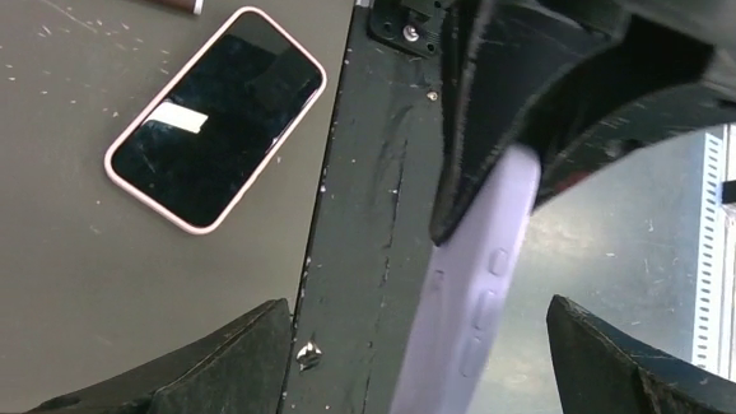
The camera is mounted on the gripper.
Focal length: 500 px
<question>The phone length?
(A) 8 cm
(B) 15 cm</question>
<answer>B</answer>
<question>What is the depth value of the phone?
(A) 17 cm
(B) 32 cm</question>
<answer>B</answer>
